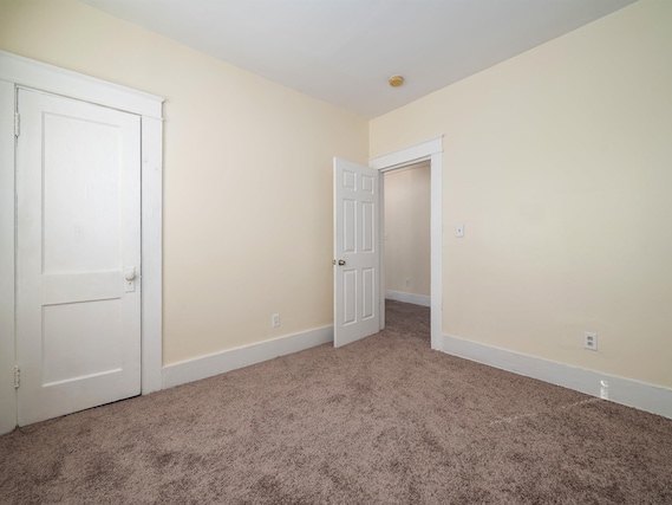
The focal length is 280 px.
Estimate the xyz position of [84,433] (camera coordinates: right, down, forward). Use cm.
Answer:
(-147, 106, 164)

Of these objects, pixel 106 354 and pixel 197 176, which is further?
pixel 197 176

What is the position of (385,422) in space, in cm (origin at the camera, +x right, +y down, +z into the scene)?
(31, 105, 170)

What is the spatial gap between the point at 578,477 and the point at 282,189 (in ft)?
9.32

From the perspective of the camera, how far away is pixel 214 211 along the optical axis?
2.40 metres

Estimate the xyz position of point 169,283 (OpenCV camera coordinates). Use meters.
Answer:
(-1.31, 0.24, 2.19)

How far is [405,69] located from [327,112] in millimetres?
983

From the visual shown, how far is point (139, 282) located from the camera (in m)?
2.06

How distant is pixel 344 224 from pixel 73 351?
2.39m

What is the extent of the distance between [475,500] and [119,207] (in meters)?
2.66

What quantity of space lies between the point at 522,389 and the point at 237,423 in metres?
2.04

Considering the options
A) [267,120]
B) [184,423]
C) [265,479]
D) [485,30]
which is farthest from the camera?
[267,120]

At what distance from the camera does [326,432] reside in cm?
162

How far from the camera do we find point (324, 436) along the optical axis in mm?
1583

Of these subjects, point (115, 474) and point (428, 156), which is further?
point (428, 156)

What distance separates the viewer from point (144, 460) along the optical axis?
1429mm

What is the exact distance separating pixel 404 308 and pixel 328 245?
7.50ft

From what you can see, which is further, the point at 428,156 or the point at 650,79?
the point at 428,156

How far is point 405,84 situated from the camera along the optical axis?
275 centimetres

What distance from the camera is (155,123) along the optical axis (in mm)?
2108

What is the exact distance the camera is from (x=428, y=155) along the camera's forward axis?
9.76 ft

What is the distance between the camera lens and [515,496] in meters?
1.18

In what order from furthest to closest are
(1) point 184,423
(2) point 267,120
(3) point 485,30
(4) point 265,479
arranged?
1. (2) point 267,120
2. (3) point 485,30
3. (1) point 184,423
4. (4) point 265,479
